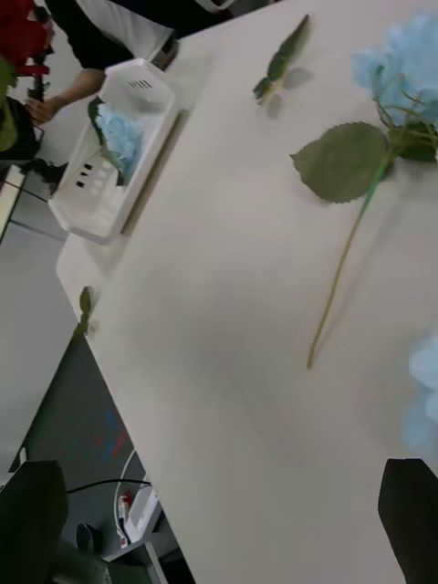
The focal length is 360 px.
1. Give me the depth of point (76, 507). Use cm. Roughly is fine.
205 cm
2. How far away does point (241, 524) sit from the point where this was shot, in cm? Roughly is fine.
36 cm
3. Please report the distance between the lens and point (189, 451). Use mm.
444 mm
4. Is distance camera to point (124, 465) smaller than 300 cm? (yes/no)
yes
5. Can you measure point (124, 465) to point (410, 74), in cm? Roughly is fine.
197 cm
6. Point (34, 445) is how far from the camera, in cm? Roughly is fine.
278 cm
